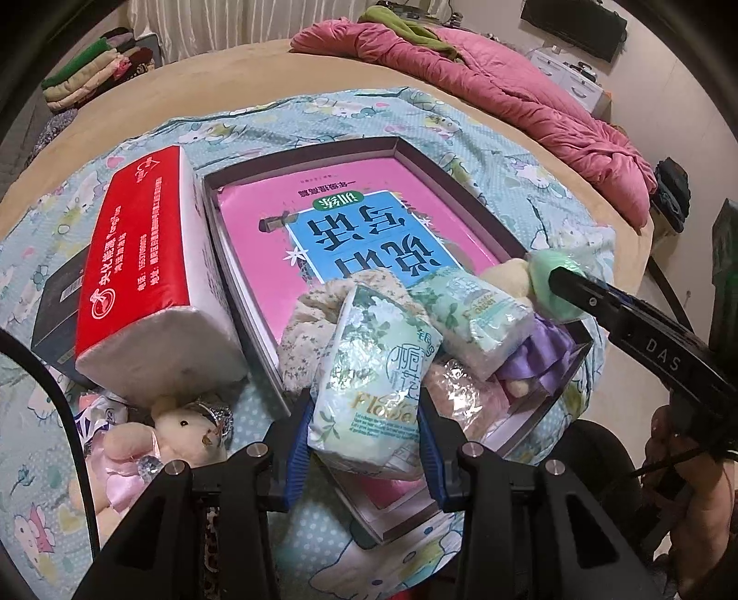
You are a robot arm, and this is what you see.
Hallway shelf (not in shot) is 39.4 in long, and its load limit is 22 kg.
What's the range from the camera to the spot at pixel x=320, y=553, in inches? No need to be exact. 5 inches
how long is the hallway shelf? The hallway shelf is 39.4 in long.
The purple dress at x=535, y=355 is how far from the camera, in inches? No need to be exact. 6 inches
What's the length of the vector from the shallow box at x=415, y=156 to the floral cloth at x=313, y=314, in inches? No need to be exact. 10 inches
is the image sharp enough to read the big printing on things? Yes, the large printing is clear and the scene is evenly lit.
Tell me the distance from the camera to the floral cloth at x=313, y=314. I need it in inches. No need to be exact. 5 inches
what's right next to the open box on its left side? a red and white tissue pack
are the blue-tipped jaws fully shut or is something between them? They're not fully shut; they're closed around a floral-print plastic pack.
